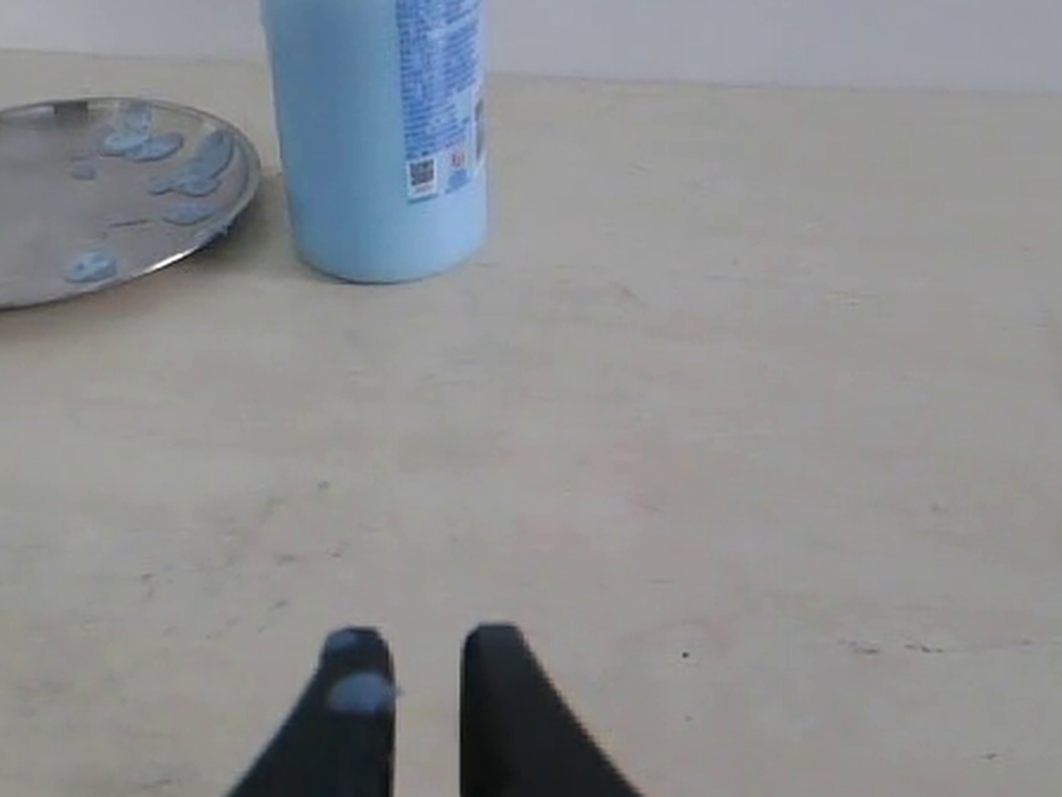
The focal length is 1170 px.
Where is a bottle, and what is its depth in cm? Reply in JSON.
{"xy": [380, 110], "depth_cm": 44.4}
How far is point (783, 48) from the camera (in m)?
0.615
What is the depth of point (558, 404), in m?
0.421
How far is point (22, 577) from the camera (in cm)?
36.6
